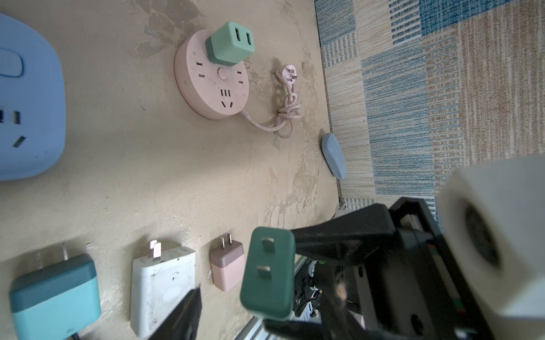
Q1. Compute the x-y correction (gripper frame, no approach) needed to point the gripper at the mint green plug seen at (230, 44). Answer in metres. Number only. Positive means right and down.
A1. -0.037, -0.105

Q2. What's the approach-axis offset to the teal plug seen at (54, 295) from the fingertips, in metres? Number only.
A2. 0.016

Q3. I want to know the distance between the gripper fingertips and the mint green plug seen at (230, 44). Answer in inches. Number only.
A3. 8.6

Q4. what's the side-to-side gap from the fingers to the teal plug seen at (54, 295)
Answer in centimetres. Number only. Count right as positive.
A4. -14.3

